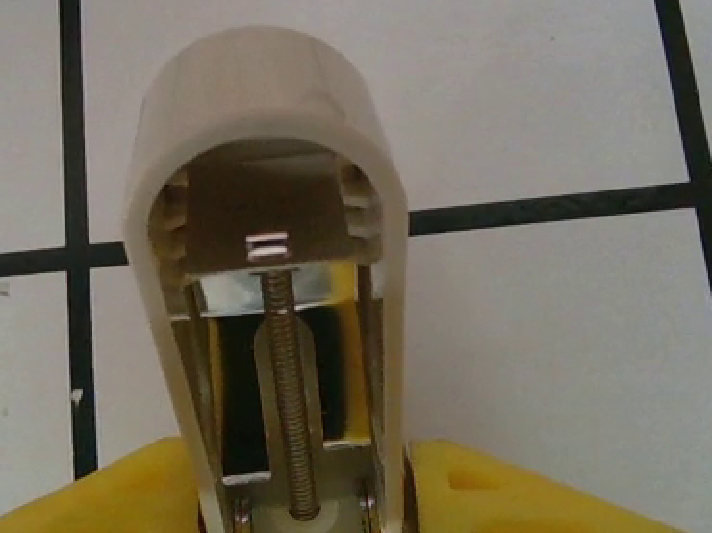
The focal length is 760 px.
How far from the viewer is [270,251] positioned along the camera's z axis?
59mm

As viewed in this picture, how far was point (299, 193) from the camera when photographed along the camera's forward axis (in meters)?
0.061

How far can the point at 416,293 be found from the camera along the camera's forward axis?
0.395 ft

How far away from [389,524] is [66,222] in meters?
0.075

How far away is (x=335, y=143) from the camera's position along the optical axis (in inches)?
2.13

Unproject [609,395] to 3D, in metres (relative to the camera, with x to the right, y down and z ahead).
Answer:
(0.037, 0.019, 0.118)

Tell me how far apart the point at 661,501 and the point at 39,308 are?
9.9 cm

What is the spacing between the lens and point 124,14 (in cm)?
12.6

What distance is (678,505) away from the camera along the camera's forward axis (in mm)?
117

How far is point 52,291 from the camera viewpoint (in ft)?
0.398

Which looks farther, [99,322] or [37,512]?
[99,322]

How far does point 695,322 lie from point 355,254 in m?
0.078

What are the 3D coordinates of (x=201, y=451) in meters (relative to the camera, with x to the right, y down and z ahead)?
(-0.014, 0.017, 0.071)

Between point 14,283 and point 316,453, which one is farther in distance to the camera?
point 14,283

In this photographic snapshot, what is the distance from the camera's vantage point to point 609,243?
121 mm

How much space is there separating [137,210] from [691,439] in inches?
3.80
